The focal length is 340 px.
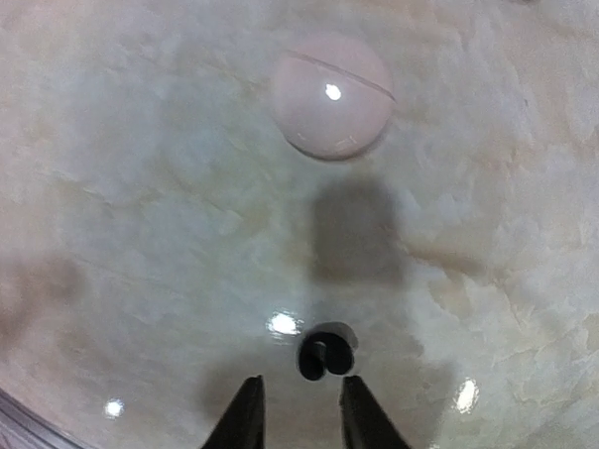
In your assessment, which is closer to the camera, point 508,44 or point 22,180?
point 508,44

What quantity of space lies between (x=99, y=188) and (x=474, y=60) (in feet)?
0.637

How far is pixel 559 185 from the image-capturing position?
0.423 ft

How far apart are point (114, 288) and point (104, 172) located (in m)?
0.063

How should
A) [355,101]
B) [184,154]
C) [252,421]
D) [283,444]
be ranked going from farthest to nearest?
[283,444]
[184,154]
[355,101]
[252,421]

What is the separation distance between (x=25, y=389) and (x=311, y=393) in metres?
0.251

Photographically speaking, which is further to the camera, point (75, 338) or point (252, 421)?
point (75, 338)

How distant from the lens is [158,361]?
0.559 ft

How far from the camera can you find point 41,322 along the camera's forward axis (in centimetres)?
18.1

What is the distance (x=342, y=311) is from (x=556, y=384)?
0.145 meters

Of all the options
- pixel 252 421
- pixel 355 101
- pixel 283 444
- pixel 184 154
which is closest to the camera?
pixel 252 421

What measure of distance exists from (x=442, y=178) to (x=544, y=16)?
0.105 metres

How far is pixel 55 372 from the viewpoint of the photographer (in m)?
0.188

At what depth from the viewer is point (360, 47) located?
122 millimetres

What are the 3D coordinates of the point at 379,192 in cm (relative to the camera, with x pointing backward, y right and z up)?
(-14.1, 3.4, 1.3)

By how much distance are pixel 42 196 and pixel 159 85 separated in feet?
0.338

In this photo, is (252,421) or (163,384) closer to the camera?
(252,421)

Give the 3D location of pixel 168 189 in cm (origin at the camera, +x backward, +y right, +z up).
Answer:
(-15.2, -6.2, 1.6)

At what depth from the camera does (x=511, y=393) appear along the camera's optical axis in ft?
0.492

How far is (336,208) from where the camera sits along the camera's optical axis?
144 millimetres

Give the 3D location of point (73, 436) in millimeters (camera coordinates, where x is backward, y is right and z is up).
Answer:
(-201, -189, -179)

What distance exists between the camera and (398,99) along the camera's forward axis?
0.133 metres

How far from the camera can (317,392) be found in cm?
16.1
